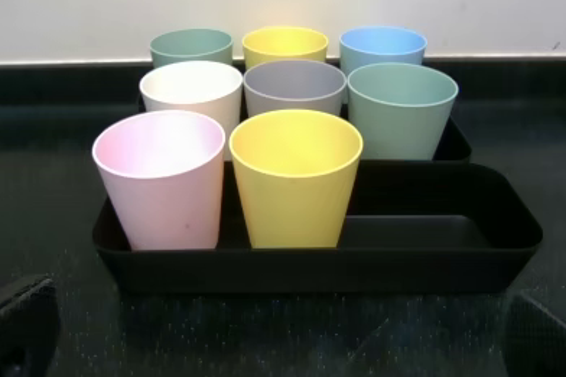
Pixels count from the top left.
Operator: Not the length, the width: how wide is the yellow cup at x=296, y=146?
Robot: 6.3cm.
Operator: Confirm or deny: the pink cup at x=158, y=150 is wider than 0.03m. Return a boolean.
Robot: True
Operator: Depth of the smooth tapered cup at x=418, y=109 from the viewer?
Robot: 30.7cm.
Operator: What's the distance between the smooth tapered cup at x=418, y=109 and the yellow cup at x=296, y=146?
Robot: 8.4cm.
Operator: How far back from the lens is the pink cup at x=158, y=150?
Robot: 29.8cm.
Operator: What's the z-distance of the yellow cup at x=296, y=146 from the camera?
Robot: 30.1cm.
